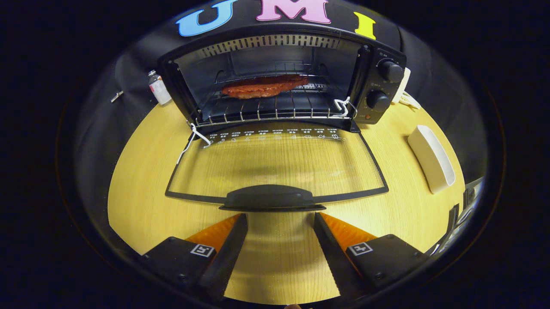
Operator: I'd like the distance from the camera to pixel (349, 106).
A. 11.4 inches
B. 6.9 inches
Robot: B
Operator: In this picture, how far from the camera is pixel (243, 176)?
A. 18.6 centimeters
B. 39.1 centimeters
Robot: A
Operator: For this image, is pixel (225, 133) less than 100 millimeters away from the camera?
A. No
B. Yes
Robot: A
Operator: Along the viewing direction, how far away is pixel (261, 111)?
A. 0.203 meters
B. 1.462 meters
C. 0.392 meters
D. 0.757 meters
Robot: A
